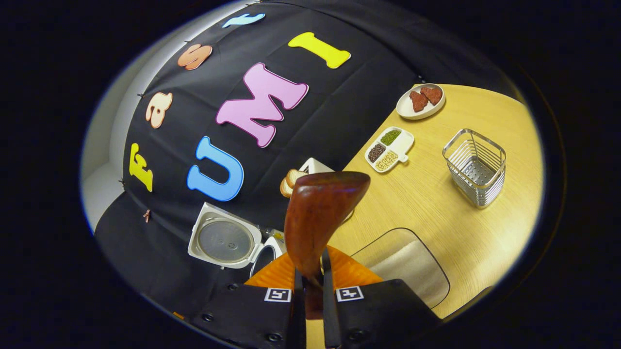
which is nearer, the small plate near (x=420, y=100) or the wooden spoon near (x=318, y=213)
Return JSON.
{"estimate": "wooden spoon"}
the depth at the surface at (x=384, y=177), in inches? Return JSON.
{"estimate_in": 16}
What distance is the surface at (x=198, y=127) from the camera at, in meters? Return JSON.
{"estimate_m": 0.56}
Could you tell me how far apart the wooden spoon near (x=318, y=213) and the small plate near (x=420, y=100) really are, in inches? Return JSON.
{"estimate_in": 22}
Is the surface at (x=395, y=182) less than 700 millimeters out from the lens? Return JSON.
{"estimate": true}
